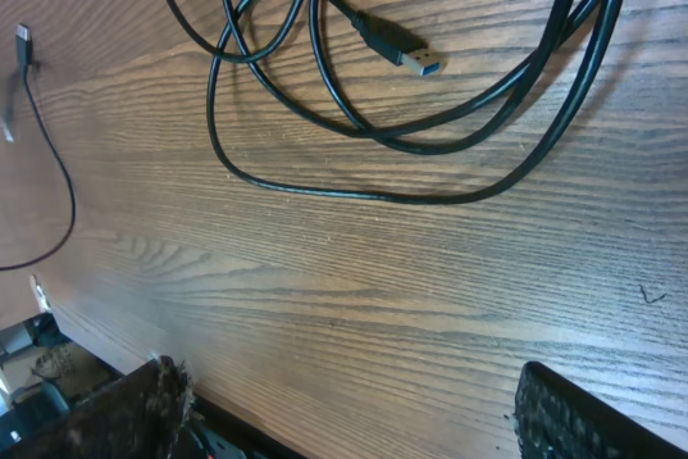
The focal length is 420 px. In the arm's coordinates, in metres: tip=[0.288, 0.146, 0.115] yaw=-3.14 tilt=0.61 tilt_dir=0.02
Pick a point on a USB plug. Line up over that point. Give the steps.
USB plug: pixel (390, 39)
Going straight down, the gripper lands at: (518, 209)
Offset right in the image ≈ -0.067 m
Offset up in the image ≈ 0.070 m
Image right, in the arm's axes = (cos(yaw), sin(yaw)) = (cos(-3.14), sin(-3.14)) = (-1.000, -0.002)
Image up, in the arm's axes = (-sin(yaw), cos(yaw)) = (0.002, -1.000)
Move = offset right · image right + offset up · image up = -0.067 · (-1.000, -0.002) + 0.070 · (0.002, -1.000) = (0.067, -0.070) m
New position = tip + move = (0.288, 0.146) + (0.067, -0.070) = (0.355, 0.076) m
Length of the move = √(0.067² + (-0.070)²) = 0.097 m
Lined up to begin with (within 0.02 m)? 0.097 ≥ 0.02, so no
